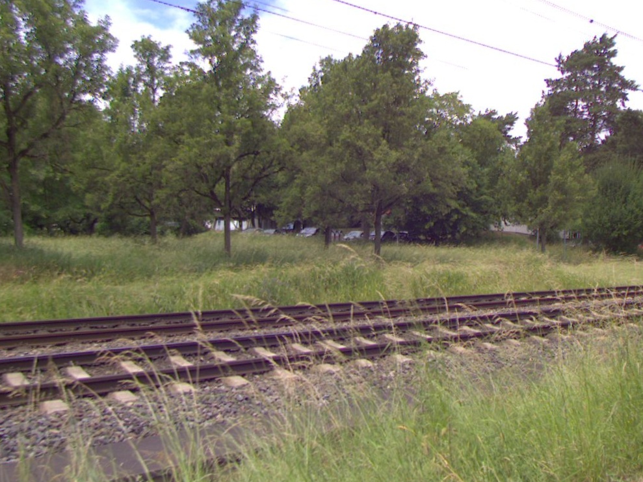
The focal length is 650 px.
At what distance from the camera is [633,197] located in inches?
1697

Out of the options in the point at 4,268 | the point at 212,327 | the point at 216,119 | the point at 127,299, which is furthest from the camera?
the point at 216,119

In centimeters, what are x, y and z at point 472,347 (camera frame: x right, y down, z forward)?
(218, 148, 916)

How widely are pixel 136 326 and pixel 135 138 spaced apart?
60.6 ft

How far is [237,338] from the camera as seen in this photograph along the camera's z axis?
8958 millimetres

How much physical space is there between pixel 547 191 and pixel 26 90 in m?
28.0

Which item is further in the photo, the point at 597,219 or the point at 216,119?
the point at 597,219

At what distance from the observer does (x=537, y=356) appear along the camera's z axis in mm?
9096

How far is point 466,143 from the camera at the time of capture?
53095 mm

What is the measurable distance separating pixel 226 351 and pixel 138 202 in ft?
72.5

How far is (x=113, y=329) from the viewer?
971cm

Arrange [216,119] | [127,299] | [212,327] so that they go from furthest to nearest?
[216,119], [127,299], [212,327]

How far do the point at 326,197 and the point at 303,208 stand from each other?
6.70m

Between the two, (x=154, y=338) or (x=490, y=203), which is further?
(x=490, y=203)

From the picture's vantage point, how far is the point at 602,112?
49.4 metres

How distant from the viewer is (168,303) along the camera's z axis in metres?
15.9

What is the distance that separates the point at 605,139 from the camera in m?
54.2

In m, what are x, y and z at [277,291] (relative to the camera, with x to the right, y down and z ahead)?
(-1.16, 1.31, 17.50)

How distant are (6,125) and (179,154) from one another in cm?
508

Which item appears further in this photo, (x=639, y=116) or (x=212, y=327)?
(x=639, y=116)

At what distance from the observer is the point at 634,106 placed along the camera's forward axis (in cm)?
4443

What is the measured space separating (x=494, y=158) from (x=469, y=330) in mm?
45171

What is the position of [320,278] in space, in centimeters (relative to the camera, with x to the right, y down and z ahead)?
(1, 107, 1918)
